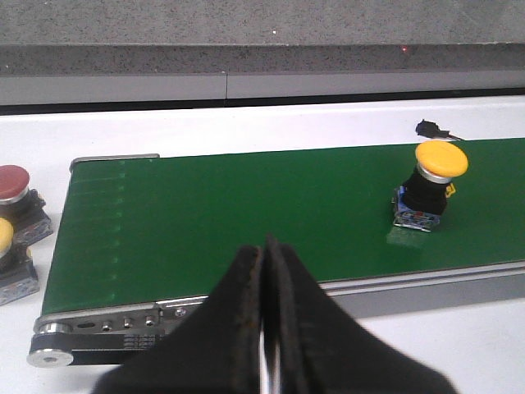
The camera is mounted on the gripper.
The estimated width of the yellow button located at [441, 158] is four centimetres.
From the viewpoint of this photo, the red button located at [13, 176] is thirty-five centimetres away.
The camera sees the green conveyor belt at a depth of thirty-three centimetres.
